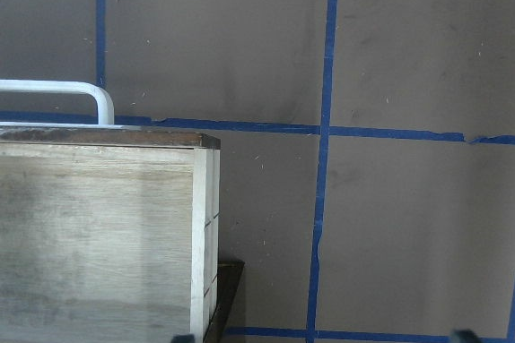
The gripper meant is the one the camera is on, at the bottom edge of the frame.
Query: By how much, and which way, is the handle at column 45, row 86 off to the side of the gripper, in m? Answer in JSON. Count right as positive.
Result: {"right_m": -0.189}
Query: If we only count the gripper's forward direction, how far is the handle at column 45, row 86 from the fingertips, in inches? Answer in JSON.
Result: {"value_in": 5.9}
